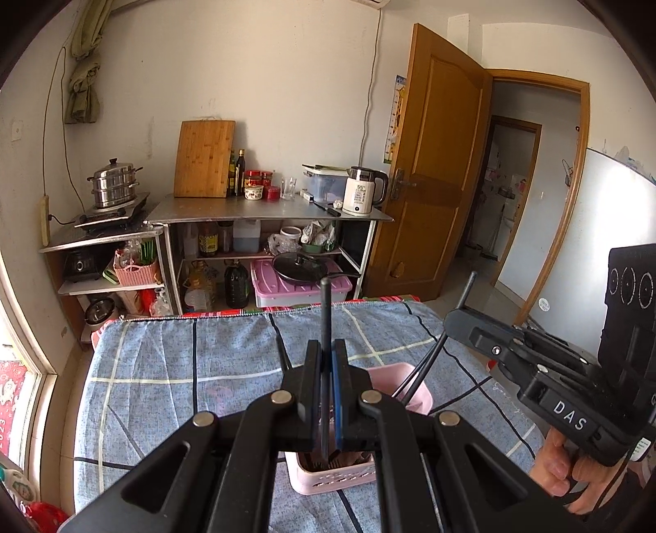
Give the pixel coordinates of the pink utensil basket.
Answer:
(324,480)

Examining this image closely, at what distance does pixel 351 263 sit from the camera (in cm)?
149.7

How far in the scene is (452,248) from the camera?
177.1cm

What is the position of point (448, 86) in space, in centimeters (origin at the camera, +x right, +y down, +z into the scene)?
(75.0, -117.8, 103.5)

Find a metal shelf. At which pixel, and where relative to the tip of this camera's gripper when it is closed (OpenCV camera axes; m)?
(266, 213), offset (-0.259, -0.342, 0.959)

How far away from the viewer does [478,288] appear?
2387 millimetres

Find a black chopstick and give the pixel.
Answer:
(325, 312)

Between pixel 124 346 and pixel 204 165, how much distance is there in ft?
3.66

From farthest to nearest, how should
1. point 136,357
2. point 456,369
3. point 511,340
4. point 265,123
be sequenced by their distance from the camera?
point 265,123 → point 456,369 → point 136,357 → point 511,340

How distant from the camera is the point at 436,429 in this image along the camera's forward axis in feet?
0.20

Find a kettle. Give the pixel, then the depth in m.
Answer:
[363, 191], 1.148 m

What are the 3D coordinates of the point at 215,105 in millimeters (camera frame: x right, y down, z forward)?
(-595, -961, 1031)

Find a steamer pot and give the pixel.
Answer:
(112, 185)

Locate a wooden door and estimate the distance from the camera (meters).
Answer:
[434, 164], 1.312 meters

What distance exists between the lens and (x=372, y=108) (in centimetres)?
133.7

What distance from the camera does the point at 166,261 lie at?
0.96m

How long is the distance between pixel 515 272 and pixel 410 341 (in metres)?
2.63

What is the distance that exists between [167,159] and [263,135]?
563 mm

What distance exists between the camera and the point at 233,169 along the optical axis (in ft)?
4.03

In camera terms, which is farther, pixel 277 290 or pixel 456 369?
pixel 277 290

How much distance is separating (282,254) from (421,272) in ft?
3.38

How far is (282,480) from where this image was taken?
0.24 m

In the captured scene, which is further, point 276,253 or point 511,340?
point 276,253
